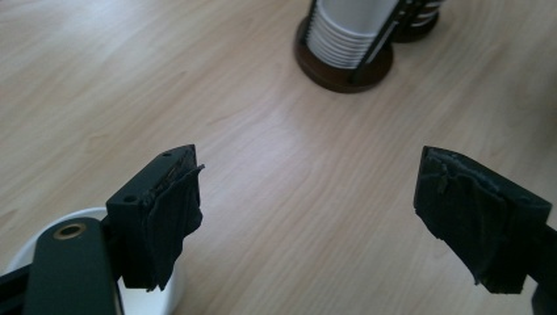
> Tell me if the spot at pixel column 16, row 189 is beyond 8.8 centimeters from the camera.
Yes
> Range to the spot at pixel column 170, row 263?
Approx. 7.8 centimeters
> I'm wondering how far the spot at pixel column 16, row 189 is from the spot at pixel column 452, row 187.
Approx. 28.7 centimeters
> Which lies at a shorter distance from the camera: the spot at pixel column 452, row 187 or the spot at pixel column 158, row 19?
The spot at pixel column 452, row 187
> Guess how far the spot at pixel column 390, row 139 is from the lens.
Approx. 27.7 centimeters
